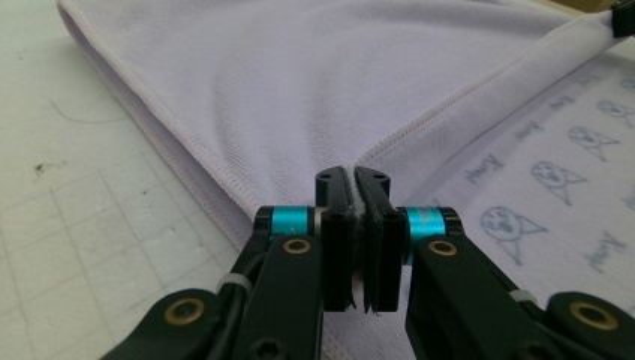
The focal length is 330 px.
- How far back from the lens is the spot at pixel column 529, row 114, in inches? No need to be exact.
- It's about 9 in away.
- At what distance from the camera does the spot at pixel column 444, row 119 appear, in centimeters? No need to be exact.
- 17 cm from the camera.
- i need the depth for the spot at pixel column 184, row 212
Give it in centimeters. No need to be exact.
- Close to 14 cm.
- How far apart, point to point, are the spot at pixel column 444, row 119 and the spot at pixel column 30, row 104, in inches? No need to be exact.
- 9 in
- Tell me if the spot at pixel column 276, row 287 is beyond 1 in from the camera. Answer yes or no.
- Yes
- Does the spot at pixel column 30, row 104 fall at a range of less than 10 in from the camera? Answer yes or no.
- Yes
